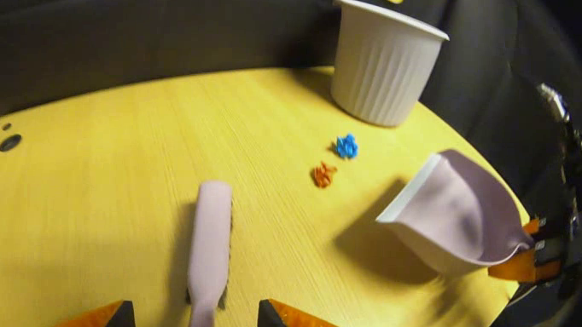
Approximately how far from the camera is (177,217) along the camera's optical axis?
301mm

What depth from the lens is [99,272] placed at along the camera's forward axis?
217 mm

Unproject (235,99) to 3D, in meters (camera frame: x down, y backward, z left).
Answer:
(-0.146, -0.521, 0.104)

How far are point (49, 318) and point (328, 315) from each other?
30.6cm

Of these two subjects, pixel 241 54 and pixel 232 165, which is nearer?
pixel 232 165

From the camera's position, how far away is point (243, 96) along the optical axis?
0.534 meters

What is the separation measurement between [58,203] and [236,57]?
48.0 cm

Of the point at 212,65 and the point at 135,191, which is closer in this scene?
the point at 135,191

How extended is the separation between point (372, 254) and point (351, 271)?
0.143ft

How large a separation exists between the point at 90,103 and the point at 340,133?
1.626 ft

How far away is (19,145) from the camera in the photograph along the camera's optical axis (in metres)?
0.299

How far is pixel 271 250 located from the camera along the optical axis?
0.300m

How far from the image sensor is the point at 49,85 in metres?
0.352

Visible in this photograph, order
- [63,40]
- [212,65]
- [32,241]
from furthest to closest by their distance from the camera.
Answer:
1. [212,65]
2. [63,40]
3. [32,241]

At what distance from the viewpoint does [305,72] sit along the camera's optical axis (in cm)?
68.8

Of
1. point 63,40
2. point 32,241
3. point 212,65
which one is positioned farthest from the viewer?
point 212,65

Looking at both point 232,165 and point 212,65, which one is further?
point 212,65

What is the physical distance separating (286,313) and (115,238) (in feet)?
0.783

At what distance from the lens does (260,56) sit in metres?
0.582

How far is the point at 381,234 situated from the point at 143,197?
0.326 meters

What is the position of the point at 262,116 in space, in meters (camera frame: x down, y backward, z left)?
(-0.098, -0.496, 0.049)

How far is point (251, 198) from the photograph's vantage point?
1.148ft

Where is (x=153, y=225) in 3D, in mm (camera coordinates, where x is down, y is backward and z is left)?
(84, -282, 159)
